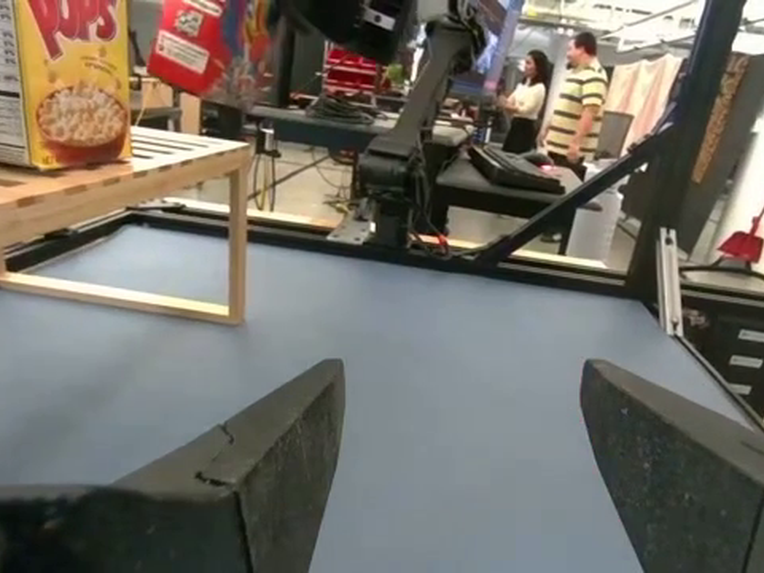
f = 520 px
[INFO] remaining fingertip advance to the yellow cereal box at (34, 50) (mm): 154
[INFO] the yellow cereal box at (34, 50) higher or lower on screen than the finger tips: higher
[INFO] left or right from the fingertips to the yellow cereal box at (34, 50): left
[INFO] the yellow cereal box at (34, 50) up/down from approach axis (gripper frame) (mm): up 79
